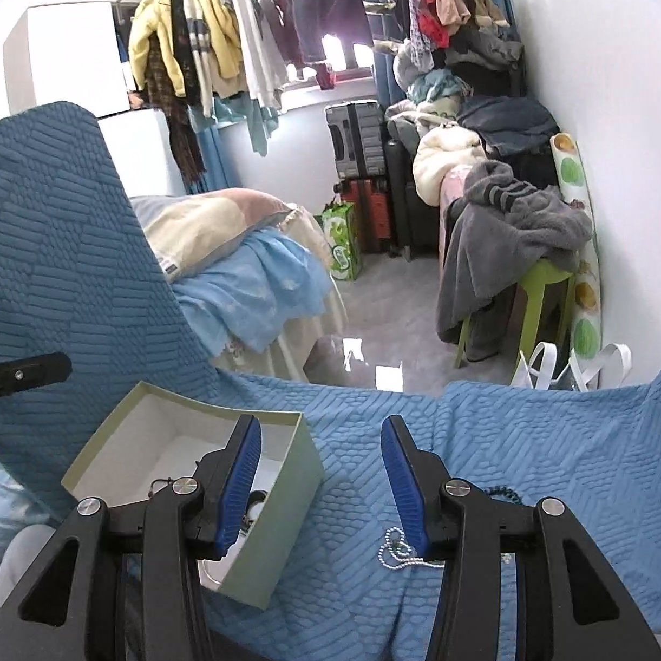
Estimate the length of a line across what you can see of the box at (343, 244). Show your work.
Physical size ≈ 37.2 cm
Endpoints: (336, 203), (349, 280)
Size in the image = sqrt((349 - 336)^2 + (280 - 203)^2) = 78 px
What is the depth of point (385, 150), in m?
1.38
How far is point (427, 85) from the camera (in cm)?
114.3
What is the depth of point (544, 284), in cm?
61.9
